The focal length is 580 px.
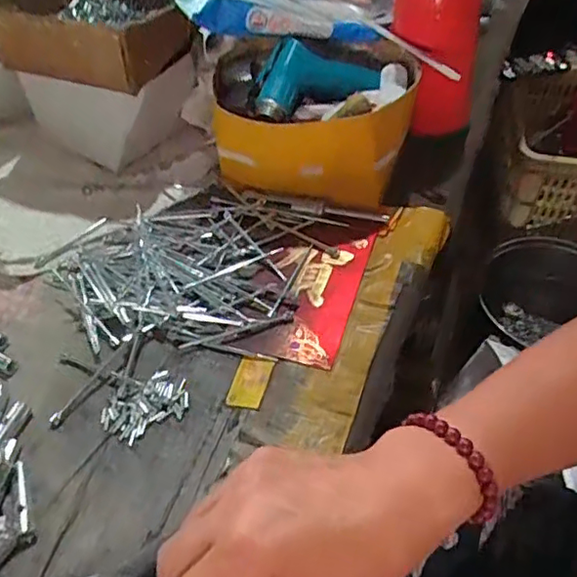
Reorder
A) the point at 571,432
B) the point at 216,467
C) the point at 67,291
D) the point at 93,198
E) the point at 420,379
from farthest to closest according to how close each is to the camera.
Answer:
the point at 420,379, the point at 93,198, the point at 67,291, the point at 216,467, the point at 571,432

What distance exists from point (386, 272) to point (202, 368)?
0.558 feet

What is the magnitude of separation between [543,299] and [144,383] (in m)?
1.03

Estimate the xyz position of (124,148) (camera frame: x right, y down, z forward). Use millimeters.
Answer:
(-171, -145, 606)

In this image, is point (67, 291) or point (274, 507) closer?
point (274, 507)

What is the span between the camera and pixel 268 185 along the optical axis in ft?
1.77

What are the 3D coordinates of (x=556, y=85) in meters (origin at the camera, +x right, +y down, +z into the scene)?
(0.708, -0.537, 1.509)

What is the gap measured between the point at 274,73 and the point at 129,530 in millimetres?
409

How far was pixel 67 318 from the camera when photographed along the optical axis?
1.553 ft

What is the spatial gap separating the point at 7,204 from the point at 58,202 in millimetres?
48

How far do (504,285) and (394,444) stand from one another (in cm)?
100.6

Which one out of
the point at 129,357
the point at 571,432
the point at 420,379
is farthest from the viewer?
the point at 420,379

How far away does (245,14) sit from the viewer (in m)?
0.48

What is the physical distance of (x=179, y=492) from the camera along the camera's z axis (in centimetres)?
36.8

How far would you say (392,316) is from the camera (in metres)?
0.45

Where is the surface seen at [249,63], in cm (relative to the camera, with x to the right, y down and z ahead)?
(-3.7, -21.3, 54.8)

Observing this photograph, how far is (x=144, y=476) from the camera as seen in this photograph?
1.237 feet

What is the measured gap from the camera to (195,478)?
372mm

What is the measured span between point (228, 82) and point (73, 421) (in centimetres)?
33.0

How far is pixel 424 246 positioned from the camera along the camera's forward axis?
0.50 meters

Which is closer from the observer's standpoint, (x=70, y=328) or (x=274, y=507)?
(x=274, y=507)

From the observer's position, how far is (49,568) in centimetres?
33.9

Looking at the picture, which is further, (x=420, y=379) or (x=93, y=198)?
(x=420, y=379)
